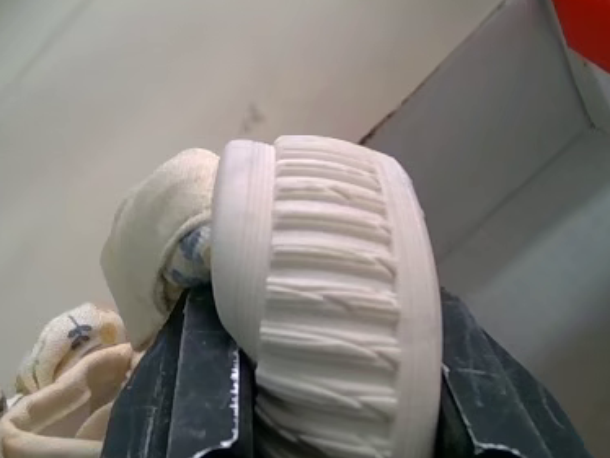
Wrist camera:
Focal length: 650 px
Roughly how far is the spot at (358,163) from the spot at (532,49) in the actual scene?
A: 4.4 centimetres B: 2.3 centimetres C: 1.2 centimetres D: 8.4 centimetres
D

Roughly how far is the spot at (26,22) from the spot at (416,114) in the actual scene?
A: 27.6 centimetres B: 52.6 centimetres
A

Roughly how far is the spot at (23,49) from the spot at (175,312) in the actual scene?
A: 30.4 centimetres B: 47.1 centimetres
A

